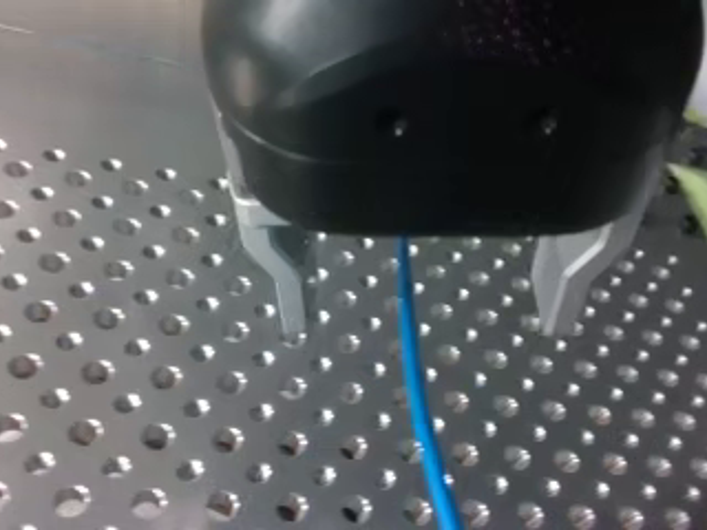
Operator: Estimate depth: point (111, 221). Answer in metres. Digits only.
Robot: 0.245
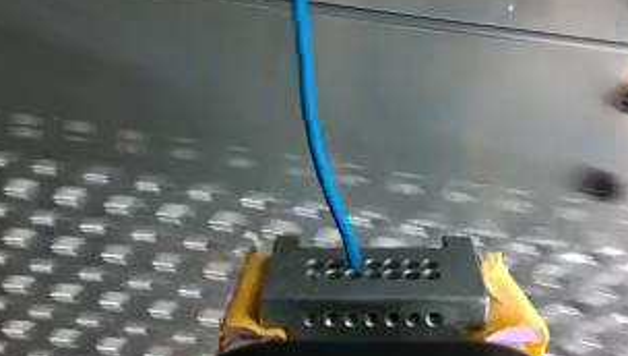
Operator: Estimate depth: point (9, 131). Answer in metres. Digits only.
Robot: 0.241
